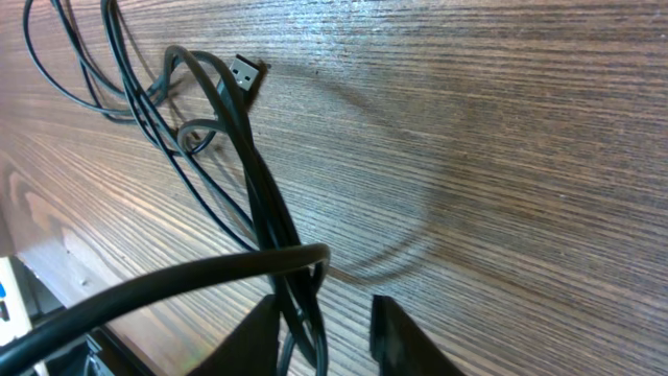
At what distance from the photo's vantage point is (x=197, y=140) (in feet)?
0.655

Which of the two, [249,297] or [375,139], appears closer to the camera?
[375,139]

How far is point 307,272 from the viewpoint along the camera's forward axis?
91 millimetres

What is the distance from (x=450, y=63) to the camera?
108mm

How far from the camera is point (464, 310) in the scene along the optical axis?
12.9cm

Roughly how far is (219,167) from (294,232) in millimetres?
119

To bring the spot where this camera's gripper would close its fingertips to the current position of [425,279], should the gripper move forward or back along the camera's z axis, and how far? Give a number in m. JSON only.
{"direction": "forward", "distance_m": 0.041}

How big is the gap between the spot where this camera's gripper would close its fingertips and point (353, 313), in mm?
75

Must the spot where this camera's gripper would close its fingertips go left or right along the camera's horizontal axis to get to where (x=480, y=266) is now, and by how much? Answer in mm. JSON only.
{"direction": "right", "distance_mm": 54}

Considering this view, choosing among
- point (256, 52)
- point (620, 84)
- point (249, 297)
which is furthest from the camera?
point (249, 297)

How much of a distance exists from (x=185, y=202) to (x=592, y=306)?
21.9cm

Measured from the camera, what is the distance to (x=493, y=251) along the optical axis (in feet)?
0.383

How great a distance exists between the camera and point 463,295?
127 mm

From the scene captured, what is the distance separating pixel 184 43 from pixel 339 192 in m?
0.122

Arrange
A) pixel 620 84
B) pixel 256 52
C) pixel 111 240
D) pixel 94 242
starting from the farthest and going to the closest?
pixel 94 242, pixel 111 240, pixel 256 52, pixel 620 84

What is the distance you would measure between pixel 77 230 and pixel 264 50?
1.199 ft

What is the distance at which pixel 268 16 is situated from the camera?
146 mm

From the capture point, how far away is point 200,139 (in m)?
0.198

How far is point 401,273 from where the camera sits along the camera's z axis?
14.1 cm

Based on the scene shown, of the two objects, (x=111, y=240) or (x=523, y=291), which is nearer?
(x=523, y=291)

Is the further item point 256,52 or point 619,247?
point 256,52

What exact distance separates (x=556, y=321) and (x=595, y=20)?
0.091 m

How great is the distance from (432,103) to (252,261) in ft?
0.268

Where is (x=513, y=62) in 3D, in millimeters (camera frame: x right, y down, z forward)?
(53, -37, 99)

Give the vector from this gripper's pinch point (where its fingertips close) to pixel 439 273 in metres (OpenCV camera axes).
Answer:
(0.042, -0.001, 0.036)

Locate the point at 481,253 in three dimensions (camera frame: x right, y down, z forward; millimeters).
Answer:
(53, 23, 119)

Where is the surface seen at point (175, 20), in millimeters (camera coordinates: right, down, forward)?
(-84, -91, 183)
